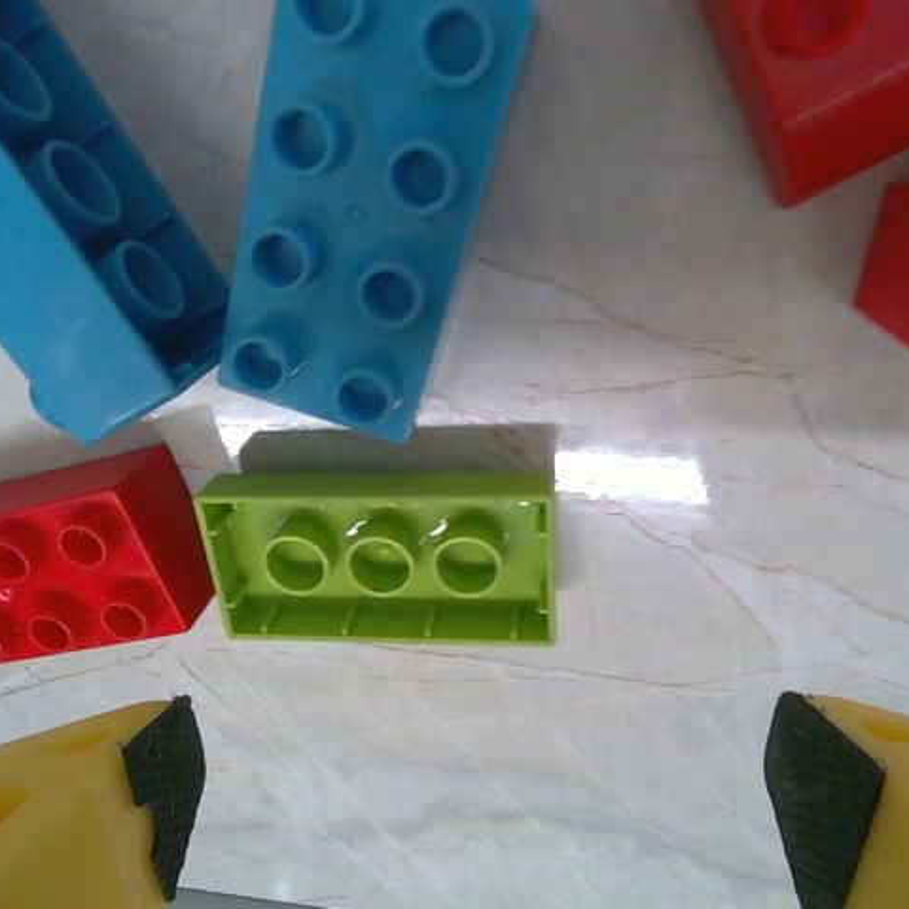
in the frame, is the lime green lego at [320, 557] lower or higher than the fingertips higher
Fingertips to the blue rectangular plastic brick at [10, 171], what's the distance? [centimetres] 9.3
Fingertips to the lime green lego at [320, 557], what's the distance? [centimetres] 5.5
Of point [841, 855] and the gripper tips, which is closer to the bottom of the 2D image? point [841, 855]
